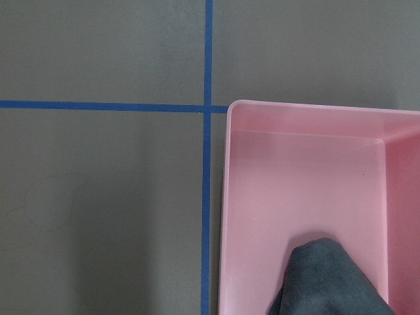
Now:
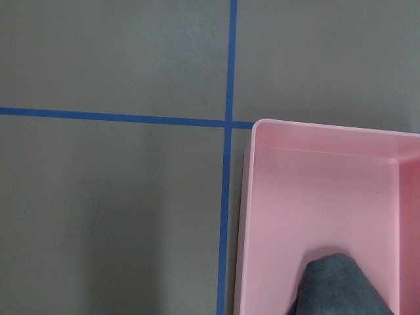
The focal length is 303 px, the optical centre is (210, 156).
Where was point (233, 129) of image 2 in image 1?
[212, 114]
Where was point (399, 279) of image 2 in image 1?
[388, 262]
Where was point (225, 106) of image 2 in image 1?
[203, 90]
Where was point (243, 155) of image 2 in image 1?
[223, 140]
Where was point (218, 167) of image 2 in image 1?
[198, 154]
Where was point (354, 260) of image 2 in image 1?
[340, 244]
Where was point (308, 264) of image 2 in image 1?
[293, 250]
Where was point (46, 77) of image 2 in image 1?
[14, 66]
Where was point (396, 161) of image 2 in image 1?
[381, 141]
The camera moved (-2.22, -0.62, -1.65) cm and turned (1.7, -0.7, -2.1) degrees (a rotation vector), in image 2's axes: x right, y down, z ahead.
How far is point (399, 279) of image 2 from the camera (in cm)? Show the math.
Match in image 1: (388, 262)
Lens distortion: small
With the camera's turn undone = (388, 262) rotated by (-1.7, 0.7, 2.1) degrees = (391, 280)
Disparity in x = 391 − 399 = -8 px, too small to triangulate
Estimated depth ≈ 41.4 cm
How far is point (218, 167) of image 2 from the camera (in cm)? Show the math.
Match in image 1: (198, 154)
Lens distortion: small
With the camera's turn undone = (198, 154) rotated by (-1.7, 0.7, 2.1) degrees = (202, 163)
Disparity in x = 202 − 218 = -16 px
Pixels from centre = 202 − 210 = -8 px
Depth = (focal length × move right − pixels from centre × move ahead) / disparity = (303 × (-2.22) − (-8) × (-1.65)) / (-16) = (-672.66 − 13.2) / (-16) = -685.86 / (-16) = 42.9 cm
